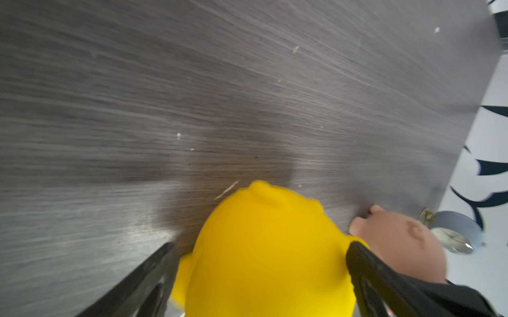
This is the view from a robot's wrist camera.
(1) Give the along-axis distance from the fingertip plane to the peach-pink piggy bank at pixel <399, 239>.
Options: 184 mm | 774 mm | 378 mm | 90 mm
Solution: 90 mm
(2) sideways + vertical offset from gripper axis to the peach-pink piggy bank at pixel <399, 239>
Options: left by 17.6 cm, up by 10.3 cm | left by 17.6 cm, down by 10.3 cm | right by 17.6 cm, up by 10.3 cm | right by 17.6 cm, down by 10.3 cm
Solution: right by 17.6 cm, down by 10.3 cm
